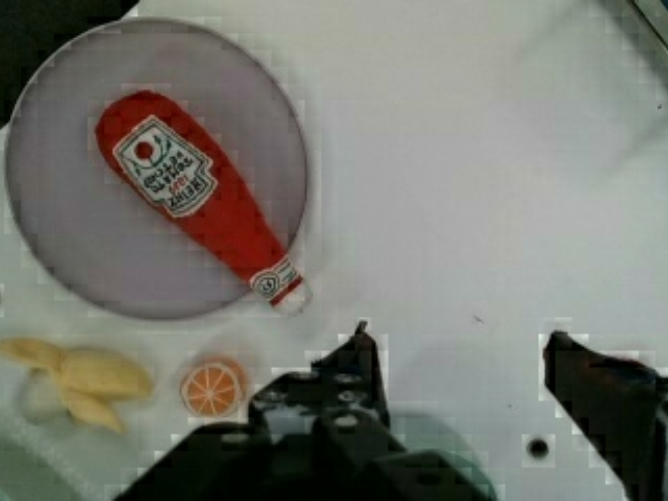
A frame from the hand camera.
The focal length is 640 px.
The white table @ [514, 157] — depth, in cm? Roughly 52.6cm from the viewpoint.
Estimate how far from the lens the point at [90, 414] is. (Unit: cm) Its depth is about 51.2cm.
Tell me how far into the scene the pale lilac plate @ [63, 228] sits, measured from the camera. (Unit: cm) Maybe 51.6cm.
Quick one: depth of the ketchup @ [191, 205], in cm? I'd say 48.2cm.
